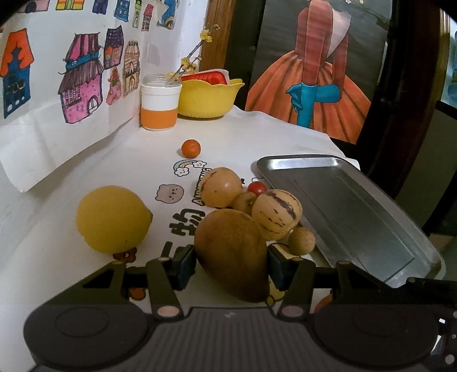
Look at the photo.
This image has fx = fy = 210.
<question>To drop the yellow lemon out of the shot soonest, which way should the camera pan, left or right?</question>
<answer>right</answer>
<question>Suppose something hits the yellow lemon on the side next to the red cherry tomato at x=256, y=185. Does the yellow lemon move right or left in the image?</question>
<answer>left</answer>
